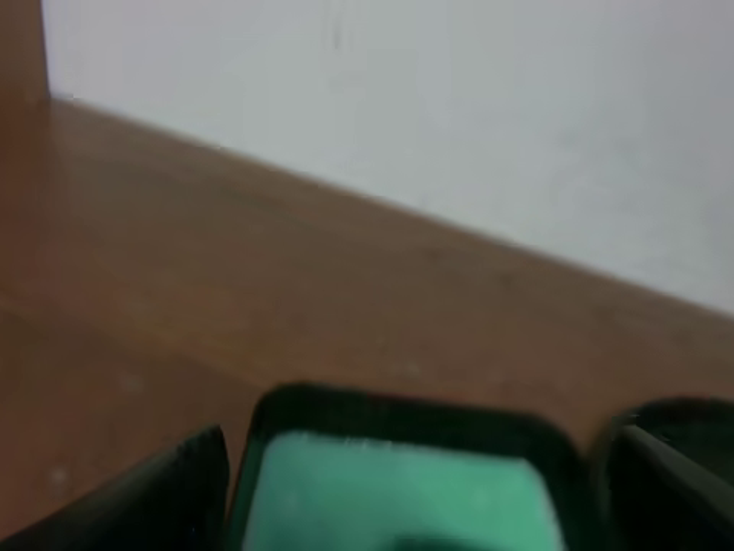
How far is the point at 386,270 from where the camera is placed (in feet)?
1.608

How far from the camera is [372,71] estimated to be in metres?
0.554

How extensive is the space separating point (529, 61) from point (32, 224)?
1.595 feet

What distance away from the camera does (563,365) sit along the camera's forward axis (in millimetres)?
421

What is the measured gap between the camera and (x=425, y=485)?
0.280 meters

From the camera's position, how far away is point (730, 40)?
455 millimetres

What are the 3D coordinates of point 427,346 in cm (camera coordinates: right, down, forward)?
(5.0, 5.8, 40.2)

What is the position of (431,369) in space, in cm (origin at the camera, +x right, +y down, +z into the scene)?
(5.1, 7.2, 38.0)

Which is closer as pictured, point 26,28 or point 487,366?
point 487,366

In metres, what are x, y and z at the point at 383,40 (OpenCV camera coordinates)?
(0.018, -0.254, 0.537)

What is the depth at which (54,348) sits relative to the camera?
1.068 feet

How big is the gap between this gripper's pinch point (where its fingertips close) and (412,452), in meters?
0.216

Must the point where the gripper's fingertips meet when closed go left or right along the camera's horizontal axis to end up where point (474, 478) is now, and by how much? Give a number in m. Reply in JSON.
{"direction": "right", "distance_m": 0.055}

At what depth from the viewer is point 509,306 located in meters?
0.484

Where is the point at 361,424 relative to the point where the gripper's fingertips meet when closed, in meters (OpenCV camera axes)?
(-0.012, 0.054, 0.201)

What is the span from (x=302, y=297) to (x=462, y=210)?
0.265 m

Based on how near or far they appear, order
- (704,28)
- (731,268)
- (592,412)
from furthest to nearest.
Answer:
(731,268) → (704,28) → (592,412)

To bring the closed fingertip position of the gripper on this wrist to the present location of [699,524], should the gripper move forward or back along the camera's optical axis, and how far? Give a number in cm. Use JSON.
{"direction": "back", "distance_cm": 3.3}

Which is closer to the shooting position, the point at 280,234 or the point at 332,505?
the point at 332,505

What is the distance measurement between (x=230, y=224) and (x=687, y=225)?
50.7 centimetres

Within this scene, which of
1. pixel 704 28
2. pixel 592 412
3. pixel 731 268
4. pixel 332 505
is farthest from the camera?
pixel 731 268

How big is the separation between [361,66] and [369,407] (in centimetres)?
40.7

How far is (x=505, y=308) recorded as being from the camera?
0.479 metres

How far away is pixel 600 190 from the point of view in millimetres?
549

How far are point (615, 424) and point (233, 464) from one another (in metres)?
0.273

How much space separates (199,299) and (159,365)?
0.243ft
